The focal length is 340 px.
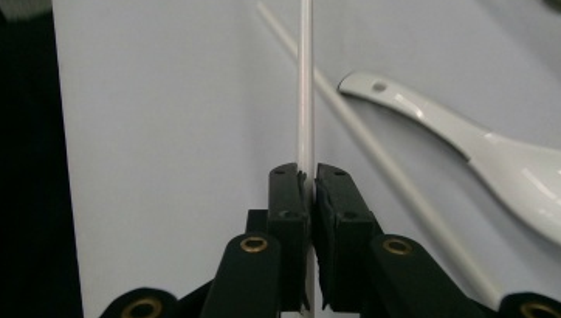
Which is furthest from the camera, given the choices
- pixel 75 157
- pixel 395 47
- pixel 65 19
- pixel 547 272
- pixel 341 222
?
pixel 65 19

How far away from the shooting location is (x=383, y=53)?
17.9 centimetres

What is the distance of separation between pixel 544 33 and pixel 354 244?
0.603 feet

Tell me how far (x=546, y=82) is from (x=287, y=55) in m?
0.127

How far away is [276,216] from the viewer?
0.244 ft

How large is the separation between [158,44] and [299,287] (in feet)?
0.549

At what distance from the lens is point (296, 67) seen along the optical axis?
0.585ft

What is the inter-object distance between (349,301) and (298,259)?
0.049ft

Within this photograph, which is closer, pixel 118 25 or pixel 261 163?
pixel 261 163

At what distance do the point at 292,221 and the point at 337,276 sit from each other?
0.052ft

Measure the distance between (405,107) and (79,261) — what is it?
15.4cm

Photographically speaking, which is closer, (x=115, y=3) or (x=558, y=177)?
(x=558, y=177)

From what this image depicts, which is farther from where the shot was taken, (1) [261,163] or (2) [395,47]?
(2) [395,47]

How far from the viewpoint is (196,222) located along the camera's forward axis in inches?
5.56

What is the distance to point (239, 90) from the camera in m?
0.173

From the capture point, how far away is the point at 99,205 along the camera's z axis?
0.482 ft

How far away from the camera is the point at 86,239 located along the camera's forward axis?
5.51 inches

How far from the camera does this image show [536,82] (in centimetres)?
16.6

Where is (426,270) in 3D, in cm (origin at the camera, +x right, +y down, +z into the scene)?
(2.7, 2.0, 6.1)

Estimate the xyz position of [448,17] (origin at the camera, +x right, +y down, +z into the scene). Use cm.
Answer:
(9.3, -7.8, 18.9)

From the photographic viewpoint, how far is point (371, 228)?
0.072m

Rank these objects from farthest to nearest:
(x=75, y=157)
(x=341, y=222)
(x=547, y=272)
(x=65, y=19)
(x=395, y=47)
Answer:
(x=65, y=19) → (x=395, y=47) → (x=75, y=157) → (x=547, y=272) → (x=341, y=222)

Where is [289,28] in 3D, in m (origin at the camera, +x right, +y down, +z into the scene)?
(0.005, -0.073, 0.191)
